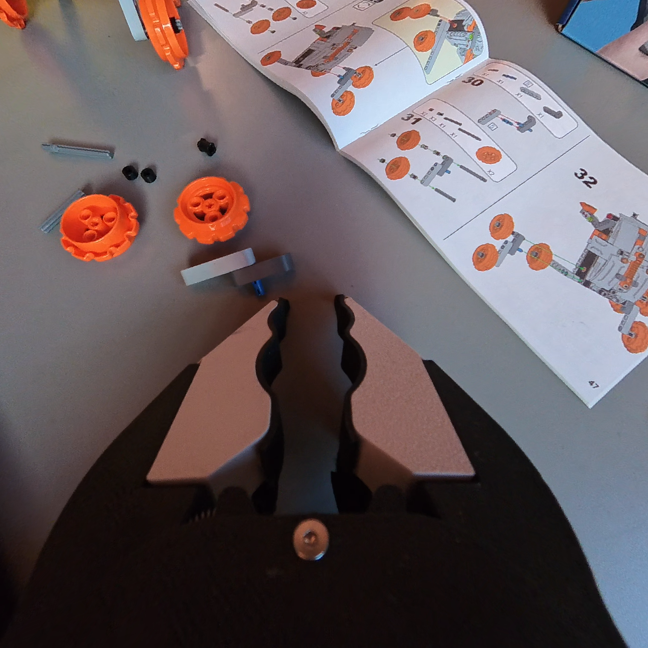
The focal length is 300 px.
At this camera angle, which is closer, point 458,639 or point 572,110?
point 458,639

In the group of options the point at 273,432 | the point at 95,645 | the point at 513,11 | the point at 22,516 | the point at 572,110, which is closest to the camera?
the point at 95,645

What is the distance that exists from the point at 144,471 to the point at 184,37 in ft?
0.879

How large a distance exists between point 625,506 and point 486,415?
4.32 inches

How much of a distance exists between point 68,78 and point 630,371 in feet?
1.232

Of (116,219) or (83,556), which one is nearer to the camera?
(83,556)

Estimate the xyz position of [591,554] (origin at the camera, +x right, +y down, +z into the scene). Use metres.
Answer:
(0.106, 0.092, 0.122)

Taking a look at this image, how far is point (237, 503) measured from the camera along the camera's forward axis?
0.188 ft

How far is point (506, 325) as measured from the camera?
15.2cm

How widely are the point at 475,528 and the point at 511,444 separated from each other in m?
0.024

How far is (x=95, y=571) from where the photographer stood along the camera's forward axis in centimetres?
4.8

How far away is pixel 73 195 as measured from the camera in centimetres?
17.0

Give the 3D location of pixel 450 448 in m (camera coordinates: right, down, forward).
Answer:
(0.029, 0.028, 0.069)

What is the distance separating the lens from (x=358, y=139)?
0.608 feet

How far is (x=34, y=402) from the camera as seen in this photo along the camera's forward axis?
141mm

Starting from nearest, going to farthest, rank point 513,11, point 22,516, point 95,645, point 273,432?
1. point 95,645
2. point 273,432
3. point 22,516
4. point 513,11

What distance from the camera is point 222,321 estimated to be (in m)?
0.153

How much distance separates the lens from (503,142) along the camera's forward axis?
17.9 centimetres

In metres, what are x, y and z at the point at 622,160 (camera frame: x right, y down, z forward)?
(0.170, -0.093, 0.179)

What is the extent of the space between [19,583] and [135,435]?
0.121 meters

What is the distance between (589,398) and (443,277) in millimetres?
84

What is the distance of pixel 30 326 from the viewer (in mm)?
152

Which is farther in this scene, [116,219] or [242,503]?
[116,219]
